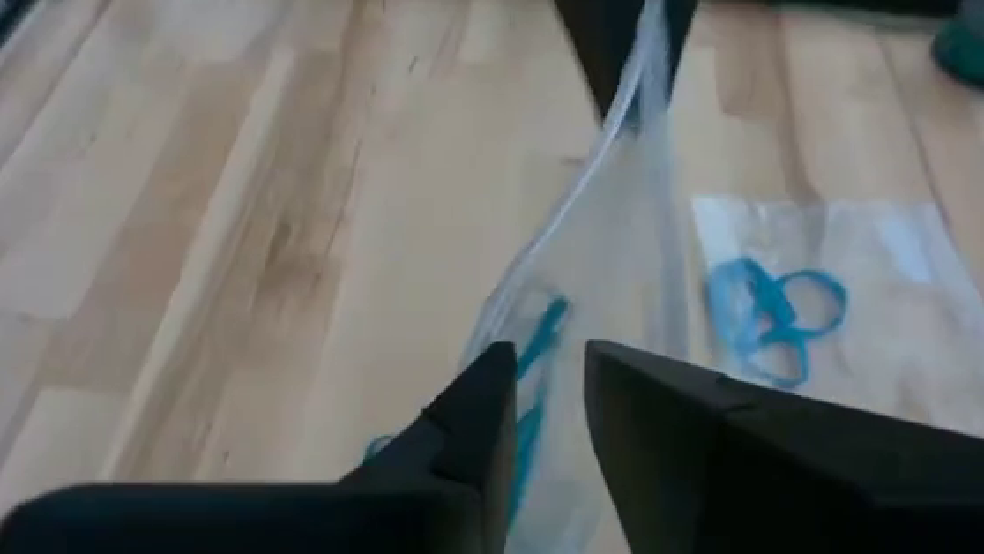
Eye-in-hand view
In camera terms, does the TCP go up or down to point at the tape roll @ [981, 43]? Tell me briefly. -> Should be up.
How far forward of the tool tip is the tape roll @ [981, 43], along the tool axis? Answer in a sentence. -> That'd be 12 inches.
Is the tape roll @ [981, 43] left or right of the robot hand? Tell me briefly. -> Right.
